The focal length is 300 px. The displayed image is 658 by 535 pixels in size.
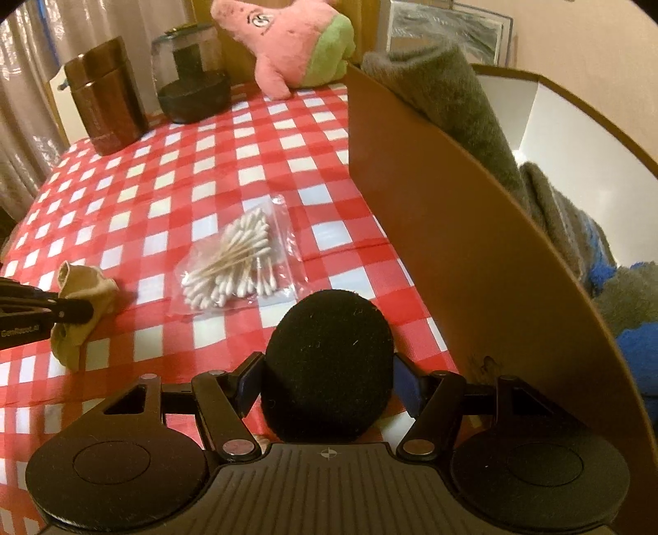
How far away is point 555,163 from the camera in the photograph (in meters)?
0.27

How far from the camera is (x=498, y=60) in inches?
12.94

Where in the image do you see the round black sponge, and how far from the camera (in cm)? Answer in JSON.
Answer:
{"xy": [329, 370], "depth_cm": 12.4}

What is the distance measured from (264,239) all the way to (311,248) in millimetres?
37

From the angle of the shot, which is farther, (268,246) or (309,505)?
(268,246)

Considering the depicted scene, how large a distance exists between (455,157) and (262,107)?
38.9 centimetres

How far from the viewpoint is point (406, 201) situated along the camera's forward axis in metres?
0.19

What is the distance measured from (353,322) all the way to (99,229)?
0.32 meters

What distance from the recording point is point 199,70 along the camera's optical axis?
1.176 ft

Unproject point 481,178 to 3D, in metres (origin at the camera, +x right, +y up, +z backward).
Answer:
(0.062, 0.043, -0.108)

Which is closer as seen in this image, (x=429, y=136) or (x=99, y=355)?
(x=429, y=136)

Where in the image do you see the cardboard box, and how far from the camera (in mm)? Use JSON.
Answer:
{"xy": [452, 255], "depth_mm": 153}

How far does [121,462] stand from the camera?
0.04 m

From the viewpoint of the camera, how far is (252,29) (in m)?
0.35

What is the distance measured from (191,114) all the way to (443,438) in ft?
1.67

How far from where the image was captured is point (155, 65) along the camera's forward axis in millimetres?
331

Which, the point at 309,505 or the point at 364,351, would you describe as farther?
the point at 364,351

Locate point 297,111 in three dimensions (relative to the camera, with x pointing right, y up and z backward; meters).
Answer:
(-0.043, 0.246, -0.386)

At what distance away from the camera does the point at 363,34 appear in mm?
446
